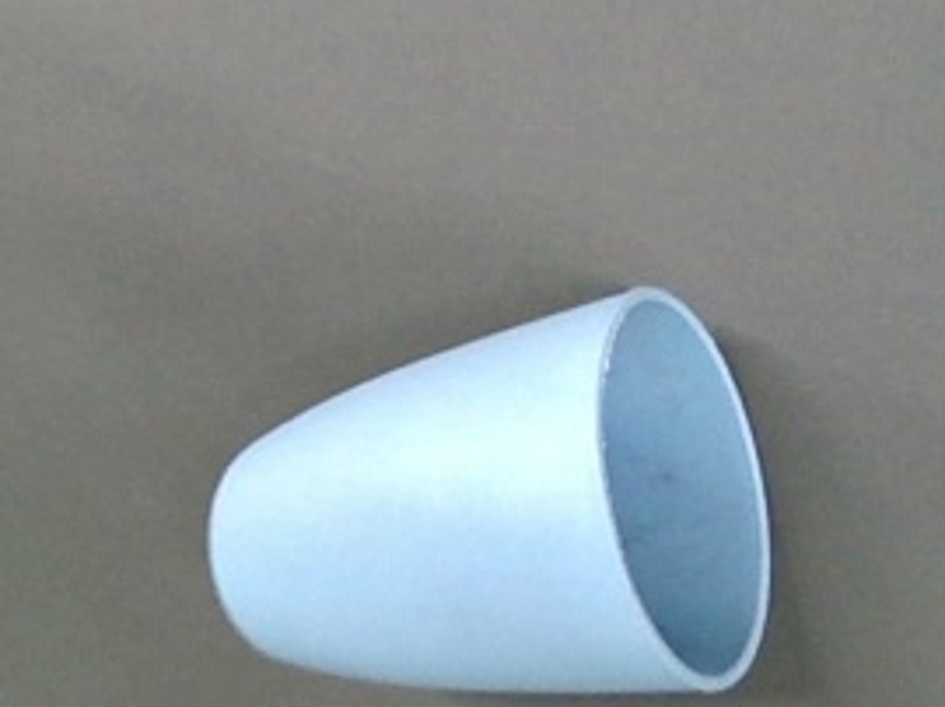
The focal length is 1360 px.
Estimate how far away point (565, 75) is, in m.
0.296
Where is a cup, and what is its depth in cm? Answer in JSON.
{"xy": [495, 502], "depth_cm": 24.0}
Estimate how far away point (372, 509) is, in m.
0.259
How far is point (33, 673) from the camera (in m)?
0.394
